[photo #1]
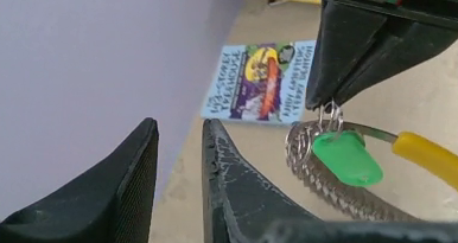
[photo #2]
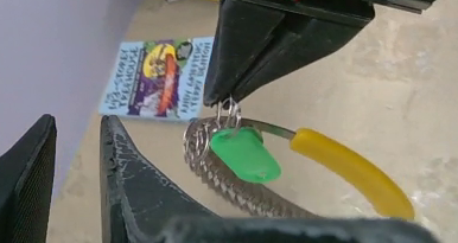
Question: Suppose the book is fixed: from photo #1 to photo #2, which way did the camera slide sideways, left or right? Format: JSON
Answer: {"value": "right"}

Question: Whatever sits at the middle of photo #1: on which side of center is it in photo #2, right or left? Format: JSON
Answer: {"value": "left"}

